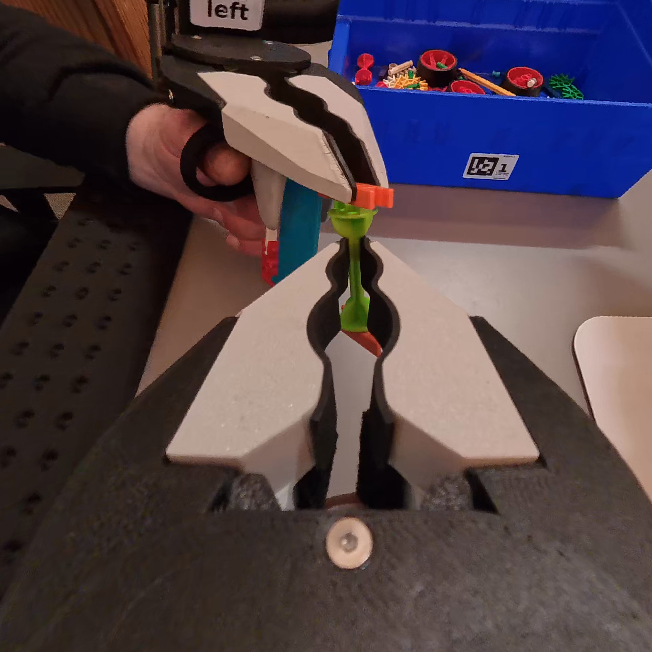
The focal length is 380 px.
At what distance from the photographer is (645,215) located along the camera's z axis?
0.32 m

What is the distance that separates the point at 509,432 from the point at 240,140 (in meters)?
0.14

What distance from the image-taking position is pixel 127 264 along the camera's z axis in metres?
0.30

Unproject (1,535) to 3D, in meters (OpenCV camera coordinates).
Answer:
(-0.166, 0.105, 0.230)

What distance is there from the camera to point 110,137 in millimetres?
273

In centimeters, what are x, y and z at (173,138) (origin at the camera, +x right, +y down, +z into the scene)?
(-7.9, -10.0, 19.7)

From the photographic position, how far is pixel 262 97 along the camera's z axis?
5.87 inches

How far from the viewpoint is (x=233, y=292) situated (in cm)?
30.6

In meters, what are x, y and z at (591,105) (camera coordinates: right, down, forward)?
(0.184, -0.153, 0.234)

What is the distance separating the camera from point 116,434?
0.07 meters

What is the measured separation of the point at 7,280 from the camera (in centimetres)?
33.6

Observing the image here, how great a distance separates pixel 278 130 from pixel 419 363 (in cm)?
10.1

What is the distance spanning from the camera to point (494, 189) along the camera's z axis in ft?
1.10

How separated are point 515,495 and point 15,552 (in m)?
0.26

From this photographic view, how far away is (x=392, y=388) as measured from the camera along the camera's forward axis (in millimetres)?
77
